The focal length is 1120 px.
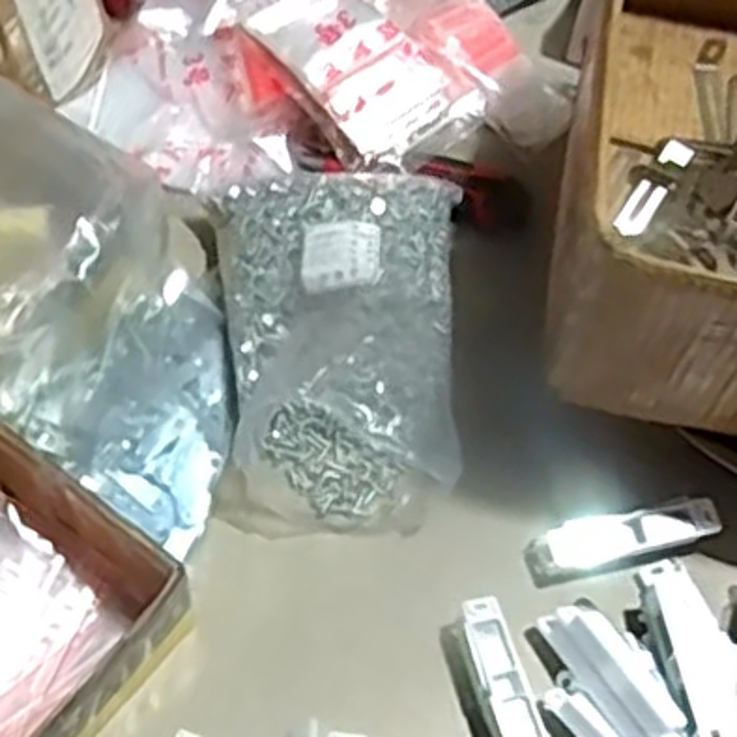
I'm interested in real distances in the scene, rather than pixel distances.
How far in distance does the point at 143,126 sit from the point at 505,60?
25.3 cm

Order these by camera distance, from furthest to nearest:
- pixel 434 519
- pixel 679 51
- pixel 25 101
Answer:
pixel 679 51 > pixel 434 519 > pixel 25 101

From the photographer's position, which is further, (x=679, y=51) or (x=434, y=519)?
(x=679, y=51)

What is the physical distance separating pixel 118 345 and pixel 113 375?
18mm

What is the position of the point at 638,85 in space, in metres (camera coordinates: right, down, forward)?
(0.164, -0.170, 0.708)

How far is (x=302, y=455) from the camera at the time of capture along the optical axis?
0.636m

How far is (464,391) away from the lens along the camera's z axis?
75.6 cm

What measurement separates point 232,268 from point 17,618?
9.23 inches

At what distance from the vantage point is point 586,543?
612mm

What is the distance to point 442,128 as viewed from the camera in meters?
0.743

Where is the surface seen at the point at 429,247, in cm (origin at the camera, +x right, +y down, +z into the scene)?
(3.5, -6.8, 66.5)

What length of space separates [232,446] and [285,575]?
0.079 metres

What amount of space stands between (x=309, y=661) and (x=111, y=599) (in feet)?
0.361

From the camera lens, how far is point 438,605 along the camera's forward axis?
60.2 centimetres

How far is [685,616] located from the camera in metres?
0.592

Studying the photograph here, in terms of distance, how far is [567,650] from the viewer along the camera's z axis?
575 millimetres

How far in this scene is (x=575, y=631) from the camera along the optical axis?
1.851 ft

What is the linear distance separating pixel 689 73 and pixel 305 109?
238 millimetres

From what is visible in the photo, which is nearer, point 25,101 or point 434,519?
point 25,101

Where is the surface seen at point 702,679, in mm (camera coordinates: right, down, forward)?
(169, 159, 561)

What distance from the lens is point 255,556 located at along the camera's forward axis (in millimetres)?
611

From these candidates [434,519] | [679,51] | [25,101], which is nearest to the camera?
[25,101]
